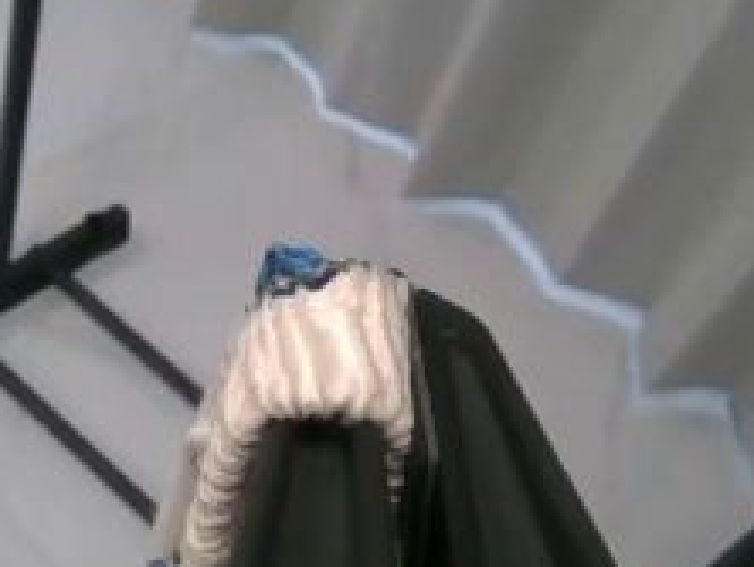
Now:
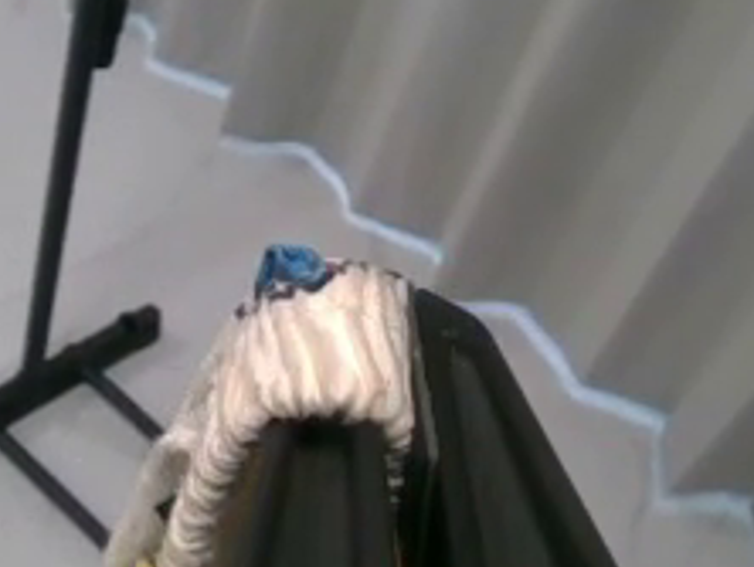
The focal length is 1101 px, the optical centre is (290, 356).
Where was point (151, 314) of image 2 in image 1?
[119, 214]
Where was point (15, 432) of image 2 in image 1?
out of view
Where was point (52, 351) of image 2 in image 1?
[17, 252]
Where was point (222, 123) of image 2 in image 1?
[192, 17]
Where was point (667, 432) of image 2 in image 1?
[644, 330]
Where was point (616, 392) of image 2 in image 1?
[593, 290]
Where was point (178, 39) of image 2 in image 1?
out of view
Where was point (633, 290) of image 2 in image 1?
[613, 183]
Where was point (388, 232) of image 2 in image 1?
[362, 128]
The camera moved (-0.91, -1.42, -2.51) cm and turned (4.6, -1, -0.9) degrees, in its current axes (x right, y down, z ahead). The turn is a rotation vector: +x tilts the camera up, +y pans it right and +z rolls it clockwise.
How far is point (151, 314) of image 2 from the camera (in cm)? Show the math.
Same point in image 1: (119, 214)
Lens distortion: small
Corrected for the turn = (119, 214) rotated by (-4.6, 1, 0.9) degrees = (141, 301)
Shift in y = 301 - 314 = -13 px
Pixels from centre = 301 - 356 = -55 px
Depth = (focal length · move down - pixels from centre · move ahead) / shift = (1101 · (-1.42) - (-55) · (-2.51)) / (-13) = (-1563.42 - 138.05) / (-13) = -1701.47 / (-13) = 130.9 cm
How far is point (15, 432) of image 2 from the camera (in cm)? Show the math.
Same point in image 1: out of view, so can't triangulate
Depth by eye ≈ 120.2 cm
